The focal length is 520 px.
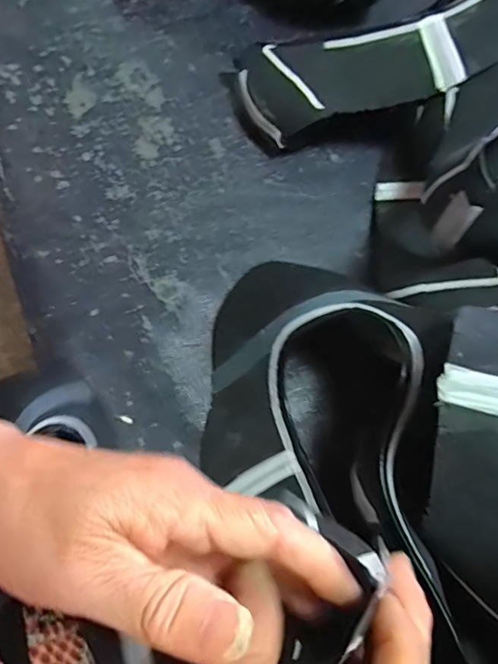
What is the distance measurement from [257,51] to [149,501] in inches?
13.82

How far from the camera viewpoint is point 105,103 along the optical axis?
40.9cm

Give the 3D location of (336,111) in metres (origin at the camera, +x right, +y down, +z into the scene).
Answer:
(0.061, -0.153, 0.365)

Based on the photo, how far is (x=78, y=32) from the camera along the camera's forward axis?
430 mm

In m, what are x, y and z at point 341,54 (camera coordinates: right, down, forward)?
(0.066, -0.199, 0.378)

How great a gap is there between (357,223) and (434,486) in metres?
0.214

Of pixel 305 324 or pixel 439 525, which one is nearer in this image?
pixel 439 525

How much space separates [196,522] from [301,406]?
19.3 centimetres

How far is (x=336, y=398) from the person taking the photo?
345mm

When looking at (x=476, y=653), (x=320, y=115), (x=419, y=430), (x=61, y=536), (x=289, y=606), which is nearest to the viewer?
(x=61, y=536)

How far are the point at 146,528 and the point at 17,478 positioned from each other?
1.68 inches

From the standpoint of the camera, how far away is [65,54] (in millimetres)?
423

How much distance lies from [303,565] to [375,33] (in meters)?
0.366

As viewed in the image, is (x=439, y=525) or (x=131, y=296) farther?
(x=131, y=296)

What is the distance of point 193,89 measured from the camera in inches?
16.33

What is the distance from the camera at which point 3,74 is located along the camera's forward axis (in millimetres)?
412

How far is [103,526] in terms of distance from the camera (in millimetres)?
148

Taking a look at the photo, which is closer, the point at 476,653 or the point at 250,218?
the point at 476,653

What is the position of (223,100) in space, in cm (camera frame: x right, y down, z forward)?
(-2.1, -18.2, 41.3)

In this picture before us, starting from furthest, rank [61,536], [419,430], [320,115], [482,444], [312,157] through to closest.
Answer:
[312,157] → [320,115] → [419,430] → [482,444] → [61,536]

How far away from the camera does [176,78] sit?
0.418 m

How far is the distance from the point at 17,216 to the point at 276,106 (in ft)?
0.664

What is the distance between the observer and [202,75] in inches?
16.56
